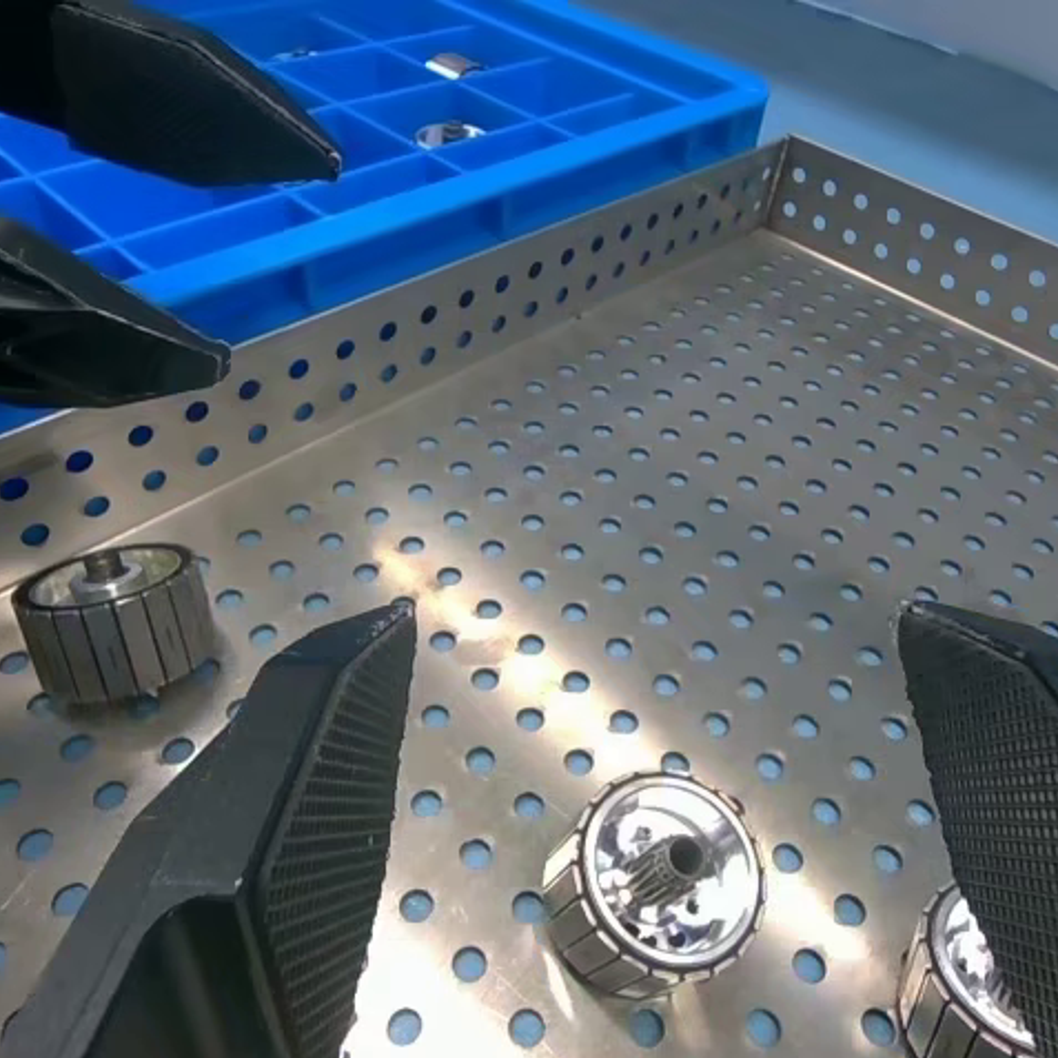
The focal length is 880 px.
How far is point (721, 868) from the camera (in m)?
0.166
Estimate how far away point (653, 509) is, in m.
0.271
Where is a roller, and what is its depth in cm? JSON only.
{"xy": [653, 881], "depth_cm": 16.1}
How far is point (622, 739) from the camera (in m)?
0.213
